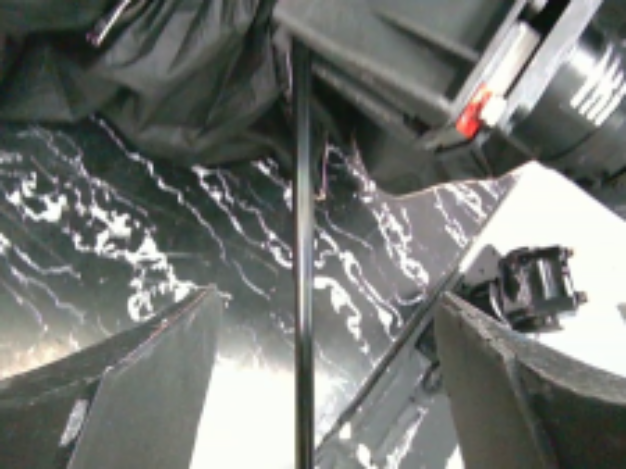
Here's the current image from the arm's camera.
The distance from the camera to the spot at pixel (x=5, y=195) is 15.0in.
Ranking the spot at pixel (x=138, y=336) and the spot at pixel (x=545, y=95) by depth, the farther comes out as the spot at pixel (x=545, y=95).
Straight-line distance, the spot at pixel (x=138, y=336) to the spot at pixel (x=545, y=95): 6.7in.
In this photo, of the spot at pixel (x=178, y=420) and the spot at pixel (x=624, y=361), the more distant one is the spot at pixel (x=624, y=361).
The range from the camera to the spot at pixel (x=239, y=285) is 17.4in.
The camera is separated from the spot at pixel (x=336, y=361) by 18.0in.
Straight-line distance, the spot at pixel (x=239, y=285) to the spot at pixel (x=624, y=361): 23.8in.
